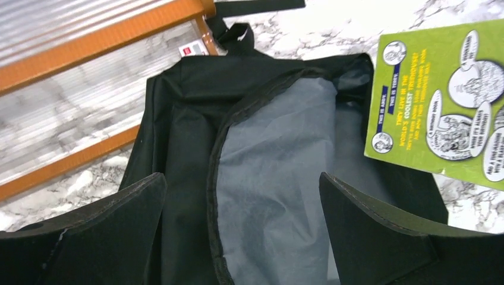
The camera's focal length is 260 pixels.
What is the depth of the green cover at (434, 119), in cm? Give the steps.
Actual size ≈ 13.0 cm
Edge pixels: (434, 28), (434, 172)
Size in pixels = 172 - 28 = 144 px
Depth = focal length × actual size / size in pixels = 260 × 13.0 / 144 = 23.5 cm
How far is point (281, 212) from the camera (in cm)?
28.5
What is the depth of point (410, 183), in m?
0.331
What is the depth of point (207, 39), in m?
0.364
